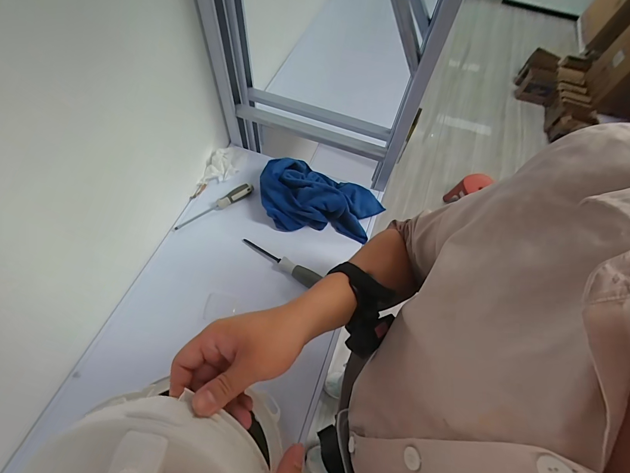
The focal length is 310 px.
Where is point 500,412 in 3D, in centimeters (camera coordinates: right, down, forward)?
(11.1, 10.5, 18.5)

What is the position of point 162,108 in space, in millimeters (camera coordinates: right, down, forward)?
(-325, -271, 654)

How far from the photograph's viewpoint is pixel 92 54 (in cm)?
55.1

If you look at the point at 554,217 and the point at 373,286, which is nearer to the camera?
the point at 554,217

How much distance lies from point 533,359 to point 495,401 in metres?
0.034

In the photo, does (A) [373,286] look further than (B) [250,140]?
No

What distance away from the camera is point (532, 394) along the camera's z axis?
0.576 feet

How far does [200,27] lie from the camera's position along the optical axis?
1.805 ft

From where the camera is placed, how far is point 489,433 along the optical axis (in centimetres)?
18.6

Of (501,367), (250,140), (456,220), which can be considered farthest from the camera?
(250,140)

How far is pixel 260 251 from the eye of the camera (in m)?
0.636

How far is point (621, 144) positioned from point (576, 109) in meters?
2.657

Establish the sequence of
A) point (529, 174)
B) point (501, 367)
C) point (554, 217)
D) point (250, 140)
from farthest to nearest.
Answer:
point (250, 140)
point (529, 174)
point (554, 217)
point (501, 367)

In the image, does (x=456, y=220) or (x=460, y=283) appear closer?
(x=460, y=283)

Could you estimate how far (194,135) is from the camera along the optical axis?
2.369 ft

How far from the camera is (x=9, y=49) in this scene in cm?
51.1

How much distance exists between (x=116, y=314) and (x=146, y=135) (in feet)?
1.256

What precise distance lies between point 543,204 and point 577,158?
43 mm

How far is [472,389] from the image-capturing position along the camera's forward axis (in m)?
0.204

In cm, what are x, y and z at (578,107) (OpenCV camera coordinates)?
(185.0, -90.3, 216.2)

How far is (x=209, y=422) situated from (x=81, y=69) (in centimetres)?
65.1

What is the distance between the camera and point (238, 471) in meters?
0.236

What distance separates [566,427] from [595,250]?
114 millimetres
